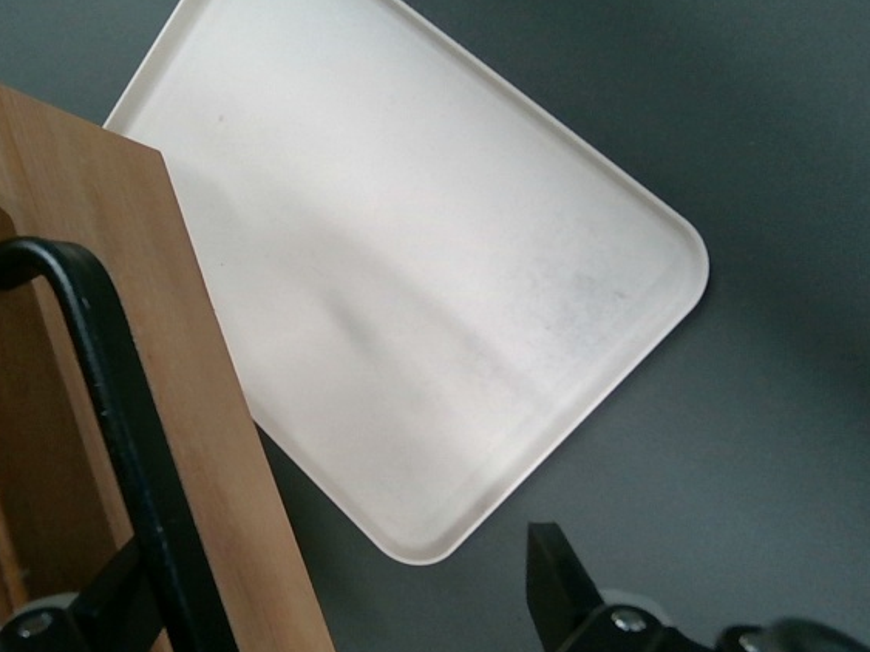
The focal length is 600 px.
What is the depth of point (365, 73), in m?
0.380
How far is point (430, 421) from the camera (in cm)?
37.9
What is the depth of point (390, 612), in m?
0.398
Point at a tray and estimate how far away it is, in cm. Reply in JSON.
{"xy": [439, 275], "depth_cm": 37.3}
